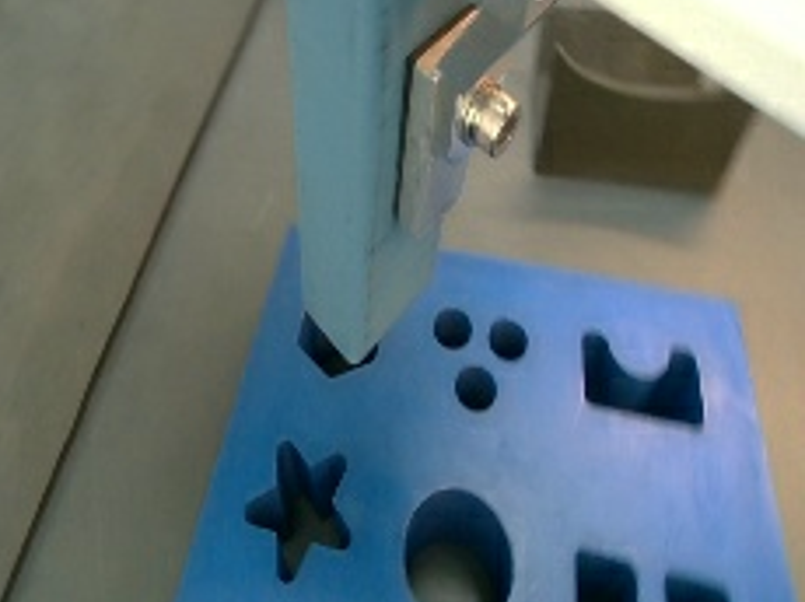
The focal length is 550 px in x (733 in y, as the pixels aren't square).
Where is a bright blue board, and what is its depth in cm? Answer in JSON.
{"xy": [614, 484], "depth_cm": 22.5}
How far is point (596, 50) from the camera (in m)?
0.413
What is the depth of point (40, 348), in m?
0.302
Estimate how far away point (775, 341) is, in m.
0.308
